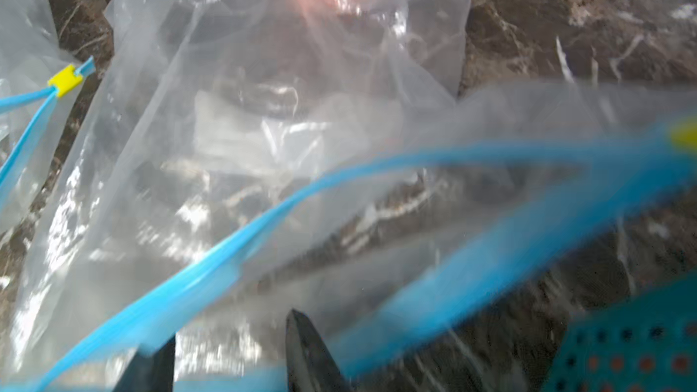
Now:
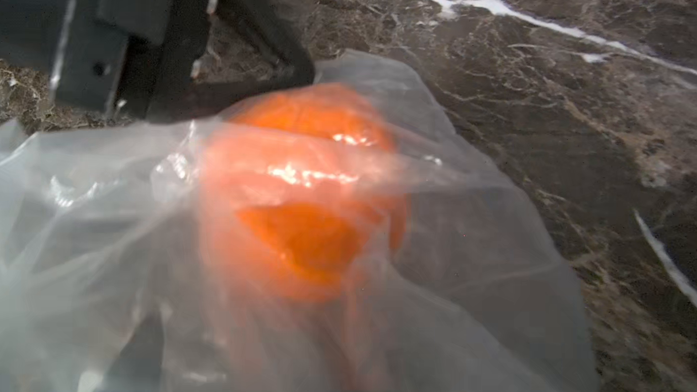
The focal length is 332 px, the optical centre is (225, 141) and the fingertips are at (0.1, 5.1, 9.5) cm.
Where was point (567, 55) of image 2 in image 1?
out of view
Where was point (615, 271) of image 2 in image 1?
[531, 67]
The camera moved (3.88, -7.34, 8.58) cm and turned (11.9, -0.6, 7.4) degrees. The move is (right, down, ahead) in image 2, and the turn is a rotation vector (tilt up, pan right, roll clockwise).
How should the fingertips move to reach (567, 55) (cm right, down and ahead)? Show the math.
Same point in image 1: out of view, so can't triangulate
Estimated depth ~ 18.3 cm
Right of the camera ~ 18.9 cm
Down from the camera ~ -4.5 cm
Offset = (right, down, depth) - fingertips = (18.9, -4.5, 18.3) - (0.1, 5.1, 9.5) = (18.8, -9.6, 8.8) cm
Is that point where the fingertips would close? no
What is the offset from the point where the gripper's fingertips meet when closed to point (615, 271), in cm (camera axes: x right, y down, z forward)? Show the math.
Same point in image 1: (531, 67)
Lens distortion: small
Corrected for the turn = (531, 67) rotated by (-11.9, 0.6, -7.4) degrees = (519, 99)
Disparity in y = 99 - 271 = -172 px
Pixels from centre = 99 - 141 = -42 px
Depth = (focal length * move down - pixels from centre * move ahead) / disparity = (332 * (-7.34) - (-42) * 8.58) / (-172) = (-2436.88 - (-360.36)) / (-172) = -2076.52 / (-172) = 12.1 cm
Right of the camera ~ 14.3 cm
Down from the camera ~ 4.4 cm
Offset = (right, down, depth) - fingertips = (14.3, 4.4, 12.1) - (0.1, 5.1, 9.5) = (14.2, -0.7, 2.6) cm
Is that point where the fingertips would close? no
